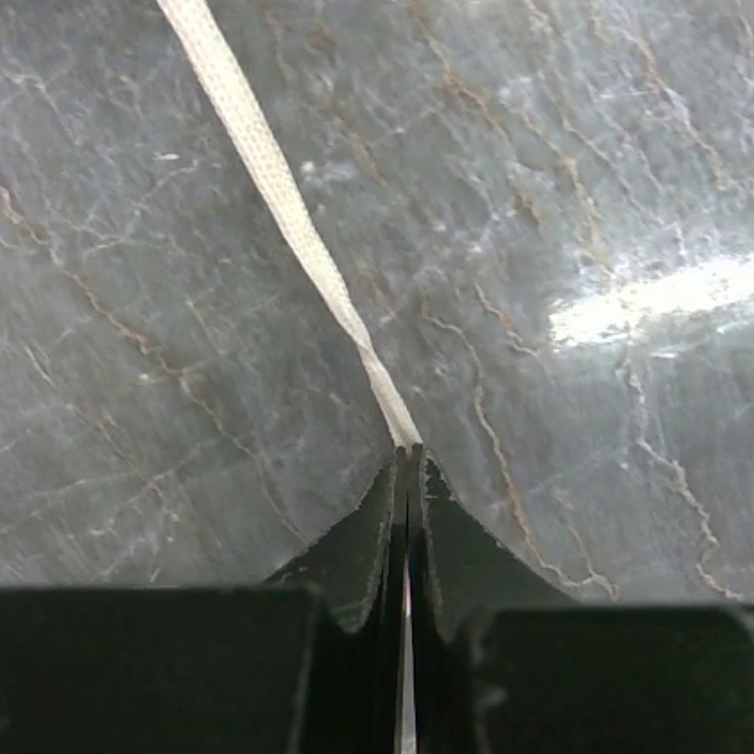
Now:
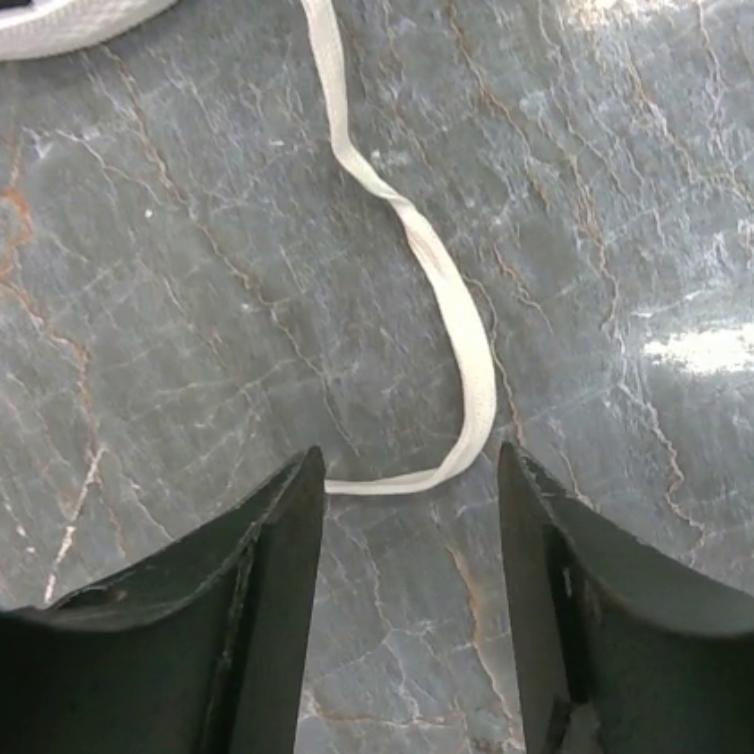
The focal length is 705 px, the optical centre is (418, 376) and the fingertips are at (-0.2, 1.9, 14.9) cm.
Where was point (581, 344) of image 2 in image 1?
[590, 396]
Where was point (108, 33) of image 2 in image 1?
out of view
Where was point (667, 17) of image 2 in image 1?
out of view
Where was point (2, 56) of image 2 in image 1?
out of view
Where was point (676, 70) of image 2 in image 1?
[698, 45]
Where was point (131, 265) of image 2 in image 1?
out of view
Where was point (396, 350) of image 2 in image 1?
[353, 419]
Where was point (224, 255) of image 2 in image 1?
[108, 311]
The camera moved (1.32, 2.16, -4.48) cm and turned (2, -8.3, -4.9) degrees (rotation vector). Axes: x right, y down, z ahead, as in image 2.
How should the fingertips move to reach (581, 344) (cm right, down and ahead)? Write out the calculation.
Match in image 1: (590, 396)
Lens distortion: small
With the camera's turn undone = (590, 396) rotated by (-2, 8.3, 4.9) degrees = (700, 442)
Parallax in x = 700 - 581 = 119 px
Pixels from centre = 700 - 418 = 282 px
Depth = (focal length × move right - pixels from centre × move ahead) / parallax = (705 × 1.32 - 282 × (-4.48)) / 119 = (930.6 - (-1263.36)) / 119 = 2193.96 / 119 = 18.4 cm
Right of the camera = (x - centre x) × depth / focal length = (581 - 418) × 18.4 / 705 = 4.3 cm
Down from the camera = (y - centre y) × depth / focal length = (344 - 376) × 18.4 / 705 = -0.8 cm
Offset = (right, down, depth) - fingertips = (4.3, -0.8, 18.4) - (-0.2, 1.9, 14.9) = (4.5, -2.7, 3.5) cm
Between the fingers? no
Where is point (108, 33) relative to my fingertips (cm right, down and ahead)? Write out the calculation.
Match in image 1: out of view, so can't triangulate
Depth by eye ≈ 18.4 cm
Right of the camera ≈ -8.2 cm
Down from the camera ≈ -9.1 cm
Offset = (right, down, depth) - fingertips = (-8.2, -9.1, 18.4) - (-0.2, 1.9, 14.9) = (-8.0, -11.0, 3.5) cm
Between the fingers? no
